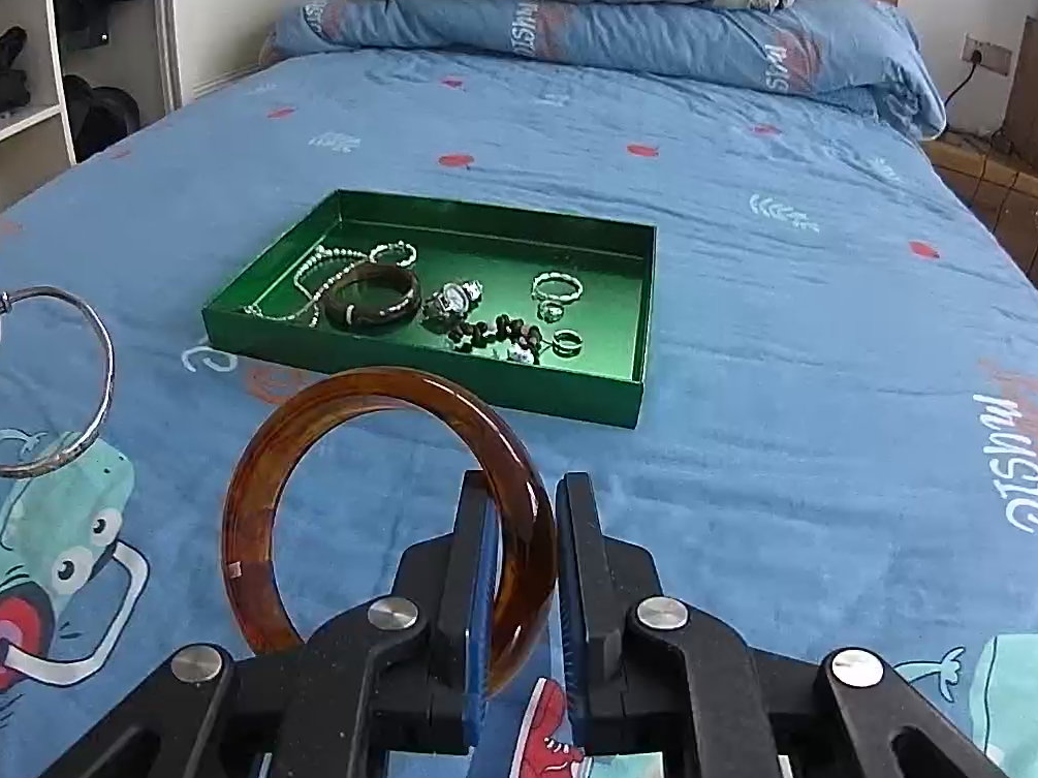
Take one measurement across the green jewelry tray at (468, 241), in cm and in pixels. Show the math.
Physical span ≈ 30.7 cm
Edge pixels: (251, 262), (648, 328)
Span in the image = √((648 − 251)² + (328 − 262)²) = 402 px
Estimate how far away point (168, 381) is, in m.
0.382
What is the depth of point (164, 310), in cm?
45.1
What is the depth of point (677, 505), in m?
0.323
